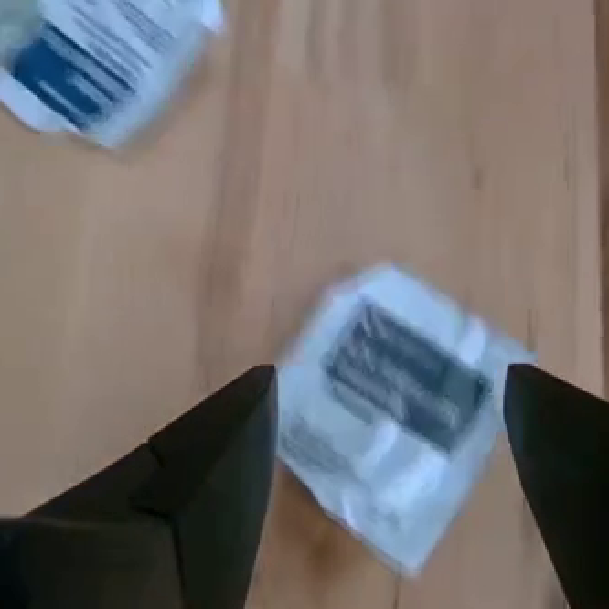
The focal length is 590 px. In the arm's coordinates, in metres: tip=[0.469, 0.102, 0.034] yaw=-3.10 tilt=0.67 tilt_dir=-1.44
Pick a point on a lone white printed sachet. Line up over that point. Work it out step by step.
Lone white printed sachet: pixel (392, 405)
Going straight down, the gripper lands at: (396, 404)
Offset right in the picture: about -0.001 m
Offset up in the picture: about 0.000 m
Picture right, in the arm's axes = (cos(yaw), sin(yaw)) = (cos(-3.10), sin(-3.10)) = (-0.999, -0.042)
Picture up, in the arm's axes = (-sin(yaw), cos(yaw)) = (0.042, -0.999)
Move = offset right * picture right + offset up * picture up = -0.001 * (-0.999, -0.042) + 0.000 * (0.042, -0.999) = (0.001, 0.000) m
Goal = tip + move = (0.469, 0.102) + (0.001, 0.000) = (0.470, 0.102) m
Distance to move = sqrt(0.001^2 + 0.000^2) = 0.001 m
Lined up before the move (within 0.02 m)? 0.001 < 0.02, so yes
